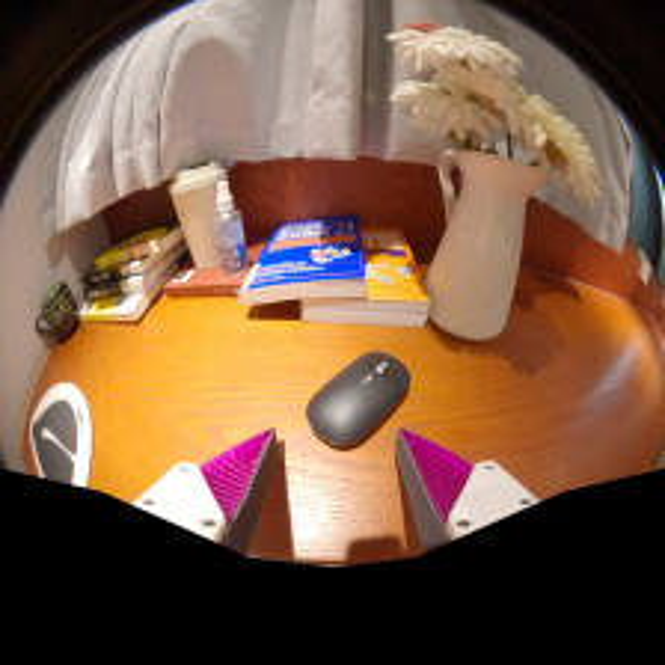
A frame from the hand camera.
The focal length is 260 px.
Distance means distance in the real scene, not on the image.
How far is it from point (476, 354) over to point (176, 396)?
Just about 339 mm.

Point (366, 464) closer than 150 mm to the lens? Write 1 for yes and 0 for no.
0

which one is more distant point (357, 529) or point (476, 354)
The more distant is point (476, 354).

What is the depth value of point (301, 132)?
Somewhere near 301 mm.

